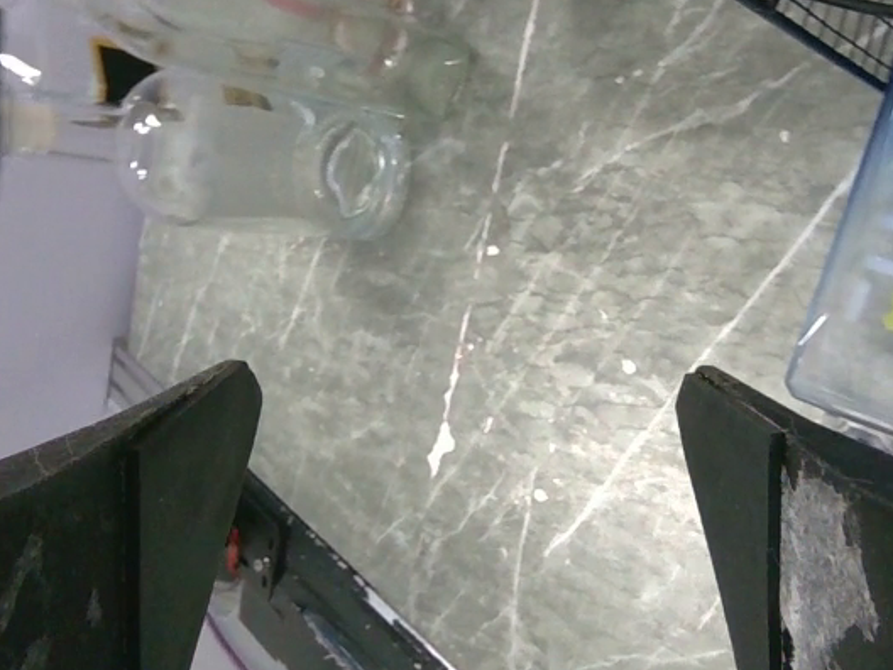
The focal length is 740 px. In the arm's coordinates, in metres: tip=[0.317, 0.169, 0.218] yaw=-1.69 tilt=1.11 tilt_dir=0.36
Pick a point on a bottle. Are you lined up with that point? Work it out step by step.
Bottle: at (205, 14)
Where the gripper would land if lowered vertically: (827, 351)
Error right in the image ≈ -0.233 m
Error up in the image ≈ 0.160 m
Image right, in the arm's axes = (cos(yaw), sin(yaw)) = (cos(-1.69), sin(-1.69)) = (-0.119, -0.993)
Image up, in the arm's axes = (-sin(yaw), cos(yaw)) = (0.993, -0.119)
Move = error right × image right + error up × image up = -0.233 × (-0.119, -0.993) + 0.160 × (0.993, -0.119) = (0.187, 0.212) m
New position = tip + move = (0.317, 0.169) + (0.187, 0.212) = (0.504, 0.381) m
Distance to move = √(0.187² + 0.212²) = 0.283 m
Lined up (within 0.02 m)? 0.283 ≥ 0.02, so no
